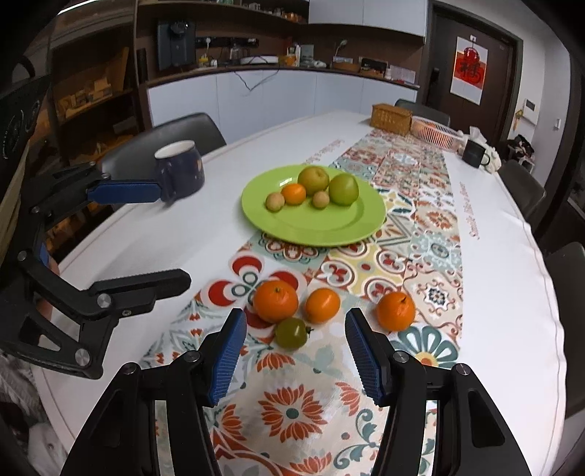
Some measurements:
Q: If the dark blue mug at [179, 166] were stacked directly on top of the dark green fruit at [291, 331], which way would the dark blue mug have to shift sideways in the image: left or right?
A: right
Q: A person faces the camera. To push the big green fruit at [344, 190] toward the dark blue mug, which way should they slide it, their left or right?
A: right
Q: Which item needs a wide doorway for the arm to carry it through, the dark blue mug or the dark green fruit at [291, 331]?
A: the dark blue mug
